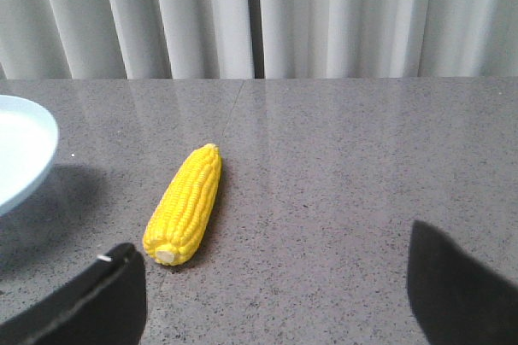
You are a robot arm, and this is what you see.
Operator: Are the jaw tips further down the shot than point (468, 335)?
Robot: No.
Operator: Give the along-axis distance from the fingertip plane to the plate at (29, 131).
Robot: Still 0.323 metres.
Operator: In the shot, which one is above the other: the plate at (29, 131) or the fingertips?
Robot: The plate at (29, 131) appears above the fingertips in the shot.
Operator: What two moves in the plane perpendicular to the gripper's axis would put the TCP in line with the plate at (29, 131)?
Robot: Go 0.257 metres left and 0.061 metres down.
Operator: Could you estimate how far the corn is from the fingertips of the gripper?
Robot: Distance is 0.269 metres.
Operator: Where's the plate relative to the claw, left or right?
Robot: The plate? left.
